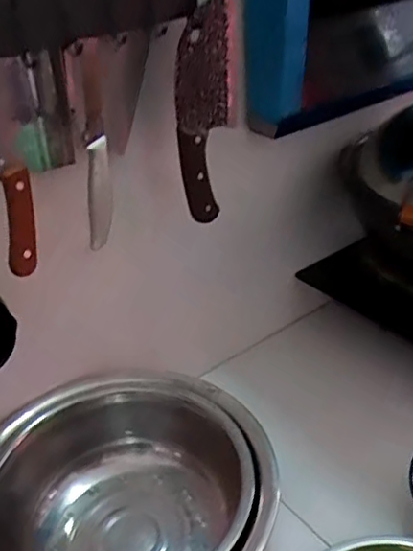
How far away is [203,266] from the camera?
0.931 metres

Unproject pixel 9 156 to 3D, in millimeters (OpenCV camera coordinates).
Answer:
(-173, -103, 535)

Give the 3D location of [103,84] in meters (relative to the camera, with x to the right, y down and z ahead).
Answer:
(-0.099, -0.184, 0.595)

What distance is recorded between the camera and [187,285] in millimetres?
947

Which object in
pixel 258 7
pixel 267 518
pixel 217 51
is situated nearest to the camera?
pixel 267 518

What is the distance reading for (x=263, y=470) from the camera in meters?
0.614

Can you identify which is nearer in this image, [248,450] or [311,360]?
[248,450]

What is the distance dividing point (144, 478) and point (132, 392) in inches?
4.43

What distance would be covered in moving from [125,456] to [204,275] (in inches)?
12.75

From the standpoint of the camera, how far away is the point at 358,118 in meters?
1.002

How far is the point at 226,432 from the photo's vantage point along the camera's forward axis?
663mm

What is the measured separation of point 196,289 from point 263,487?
0.410 metres

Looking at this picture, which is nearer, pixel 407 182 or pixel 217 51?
pixel 217 51

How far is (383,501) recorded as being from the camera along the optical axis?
700 mm

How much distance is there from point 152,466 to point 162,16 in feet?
1.645

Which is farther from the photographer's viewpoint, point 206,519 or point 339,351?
point 339,351

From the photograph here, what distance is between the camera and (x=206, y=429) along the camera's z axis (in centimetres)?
69.5

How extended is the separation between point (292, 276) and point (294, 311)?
6.7cm

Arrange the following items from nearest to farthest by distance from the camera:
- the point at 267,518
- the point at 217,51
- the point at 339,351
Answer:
the point at 267,518, the point at 217,51, the point at 339,351

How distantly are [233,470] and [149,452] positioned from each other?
0.110 m

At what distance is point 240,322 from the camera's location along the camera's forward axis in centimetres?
98.8

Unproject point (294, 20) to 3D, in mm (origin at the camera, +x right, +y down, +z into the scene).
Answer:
(96, -276, 671)

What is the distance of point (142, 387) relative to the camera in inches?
28.28
